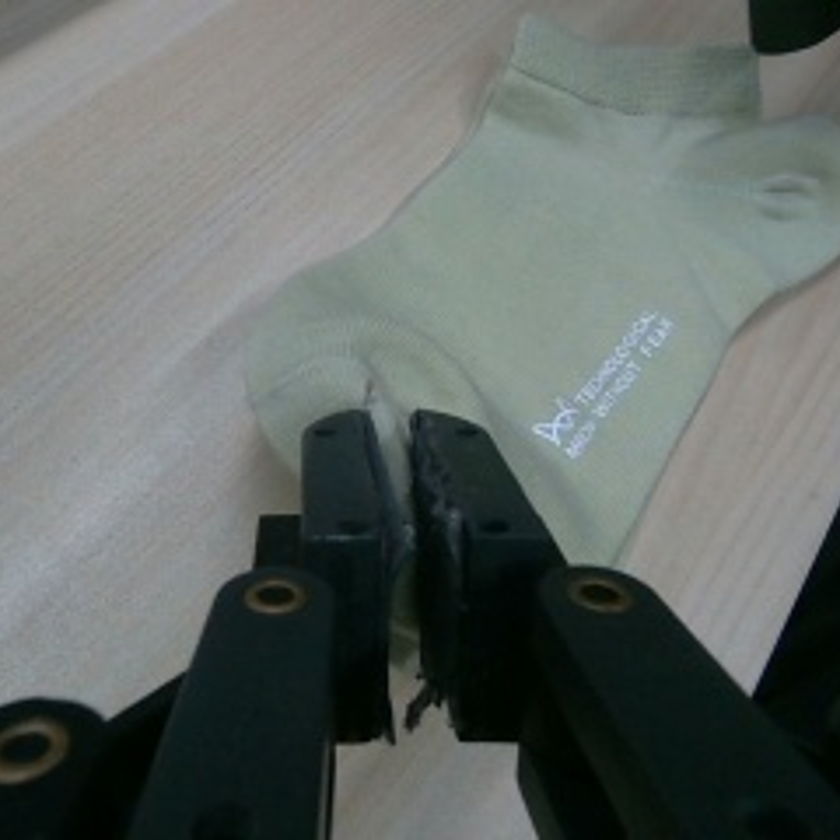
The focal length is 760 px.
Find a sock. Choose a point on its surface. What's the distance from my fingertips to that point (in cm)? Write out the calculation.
Where the fingertips would meet: pixel (393, 470), depth ≈ 11.4 cm
Sock: pixel (547, 295), depth ≈ 17.1 cm
Ahead = object depth - fingertip depth = 17.1 - 11.4 = 5.7 cm
Right of the fingertips ≈ 4.0 cm
Down from the fingertips ≈ -3.6 cm
Distance = √(ahead² + right² + down²) = √(5.7² + 4.0² + (-3.6)²) = 7.8 cm
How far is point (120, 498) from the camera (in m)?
0.140
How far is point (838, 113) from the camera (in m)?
0.223
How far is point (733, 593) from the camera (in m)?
0.150
